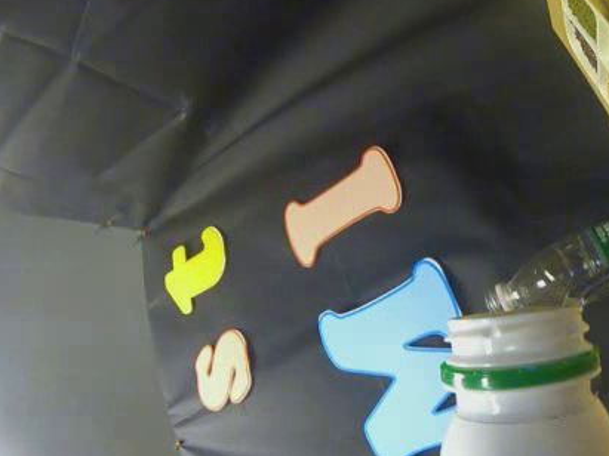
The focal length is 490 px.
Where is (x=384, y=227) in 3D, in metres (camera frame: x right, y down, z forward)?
(0.140, 0.000, 0.847)

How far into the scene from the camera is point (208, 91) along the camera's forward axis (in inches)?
41.34

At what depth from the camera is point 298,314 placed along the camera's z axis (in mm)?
934

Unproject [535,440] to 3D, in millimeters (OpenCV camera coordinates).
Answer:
(45, 51, 83)

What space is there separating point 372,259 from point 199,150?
55.9 cm

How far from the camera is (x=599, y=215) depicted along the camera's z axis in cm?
61.0

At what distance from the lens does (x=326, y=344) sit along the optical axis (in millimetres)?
875

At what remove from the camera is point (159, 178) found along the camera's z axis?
118.0 cm

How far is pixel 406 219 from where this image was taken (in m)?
0.821

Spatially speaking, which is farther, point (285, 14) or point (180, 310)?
point (180, 310)

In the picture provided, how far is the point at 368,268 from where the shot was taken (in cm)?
85.0

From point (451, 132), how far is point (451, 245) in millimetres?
229

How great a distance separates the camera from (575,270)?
31.3 cm

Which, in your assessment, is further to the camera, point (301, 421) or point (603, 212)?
point (301, 421)

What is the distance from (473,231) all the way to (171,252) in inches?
32.53

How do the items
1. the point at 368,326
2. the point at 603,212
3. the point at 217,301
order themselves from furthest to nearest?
the point at 217,301
the point at 368,326
the point at 603,212

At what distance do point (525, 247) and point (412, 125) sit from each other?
34.0 cm

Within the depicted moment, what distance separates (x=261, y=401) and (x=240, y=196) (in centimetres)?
49.3

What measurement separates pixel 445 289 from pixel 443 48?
514 mm

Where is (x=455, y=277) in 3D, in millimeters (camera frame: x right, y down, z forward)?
(239, 90, 737)

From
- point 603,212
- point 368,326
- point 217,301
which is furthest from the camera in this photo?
point 217,301

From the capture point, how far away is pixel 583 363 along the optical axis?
86mm

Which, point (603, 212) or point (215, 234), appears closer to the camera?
point (603, 212)
